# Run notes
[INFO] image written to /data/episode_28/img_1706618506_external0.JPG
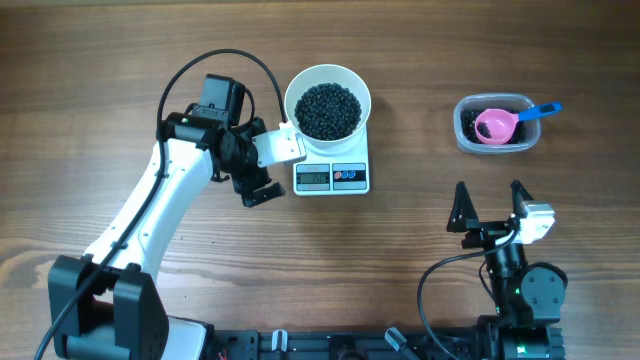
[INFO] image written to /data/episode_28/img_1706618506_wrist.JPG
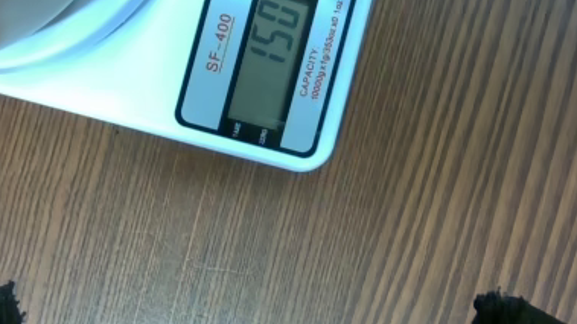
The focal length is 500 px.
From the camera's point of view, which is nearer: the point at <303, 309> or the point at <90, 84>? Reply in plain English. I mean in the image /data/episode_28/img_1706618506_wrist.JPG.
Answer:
In the depth comparison of the point at <303, 309> and the point at <90, 84>, the closer one is the point at <90, 84>.
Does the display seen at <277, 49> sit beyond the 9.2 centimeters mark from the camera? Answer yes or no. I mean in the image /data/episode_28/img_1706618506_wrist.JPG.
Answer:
yes
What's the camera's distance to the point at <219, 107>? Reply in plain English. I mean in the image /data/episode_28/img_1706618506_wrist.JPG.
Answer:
The depth at the point at <219, 107> is 18.6 centimeters.
